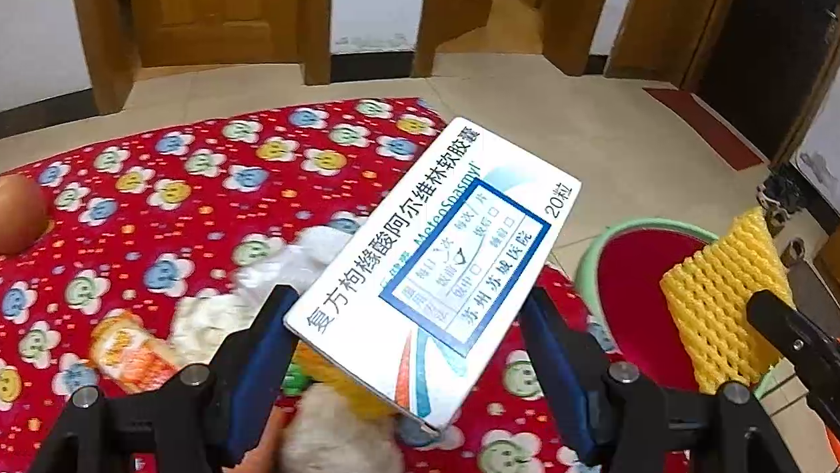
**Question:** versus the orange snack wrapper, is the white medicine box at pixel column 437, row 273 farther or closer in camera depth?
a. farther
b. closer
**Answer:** b. closer

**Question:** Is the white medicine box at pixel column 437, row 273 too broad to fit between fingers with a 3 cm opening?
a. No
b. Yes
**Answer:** b. Yes

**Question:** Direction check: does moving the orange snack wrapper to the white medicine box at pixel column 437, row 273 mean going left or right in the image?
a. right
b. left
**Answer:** a. right

